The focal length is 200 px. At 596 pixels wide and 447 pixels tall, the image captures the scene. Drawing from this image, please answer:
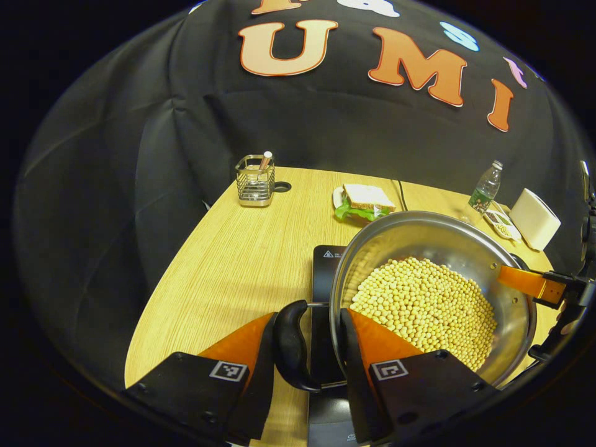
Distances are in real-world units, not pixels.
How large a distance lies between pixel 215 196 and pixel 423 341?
0.81 metres

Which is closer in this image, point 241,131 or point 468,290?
point 468,290

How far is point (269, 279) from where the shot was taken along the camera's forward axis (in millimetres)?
279

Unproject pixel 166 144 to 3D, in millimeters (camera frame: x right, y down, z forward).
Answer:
(-434, -289, 494)

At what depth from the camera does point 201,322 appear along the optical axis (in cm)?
20.7

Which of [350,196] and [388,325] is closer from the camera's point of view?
[388,325]

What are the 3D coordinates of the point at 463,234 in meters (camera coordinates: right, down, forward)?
(0.237, 0.019, 0.212)

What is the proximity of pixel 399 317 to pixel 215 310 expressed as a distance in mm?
225

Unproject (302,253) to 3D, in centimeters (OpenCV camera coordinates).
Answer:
(0.7, 5.7, 32.7)

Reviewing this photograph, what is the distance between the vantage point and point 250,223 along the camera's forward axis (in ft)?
1.26

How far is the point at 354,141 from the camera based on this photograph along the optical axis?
22.73 inches

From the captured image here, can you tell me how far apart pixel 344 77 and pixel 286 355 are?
0.68 metres

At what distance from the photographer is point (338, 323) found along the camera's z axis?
11.5cm

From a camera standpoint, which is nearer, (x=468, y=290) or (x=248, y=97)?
(x=468, y=290)

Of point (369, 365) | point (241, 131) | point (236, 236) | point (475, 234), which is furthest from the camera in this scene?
point (241, 131)

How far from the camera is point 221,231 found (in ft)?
1.18

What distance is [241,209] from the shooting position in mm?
424

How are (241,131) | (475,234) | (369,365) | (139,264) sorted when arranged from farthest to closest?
(241,131), (139,264), (475,234), (369,365)

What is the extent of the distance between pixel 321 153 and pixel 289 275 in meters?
0.50

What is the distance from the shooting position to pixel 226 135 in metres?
0.61

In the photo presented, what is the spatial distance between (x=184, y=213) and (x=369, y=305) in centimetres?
67.5

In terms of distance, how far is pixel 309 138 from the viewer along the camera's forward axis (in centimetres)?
59.3

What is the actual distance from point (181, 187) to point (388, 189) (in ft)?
2.27
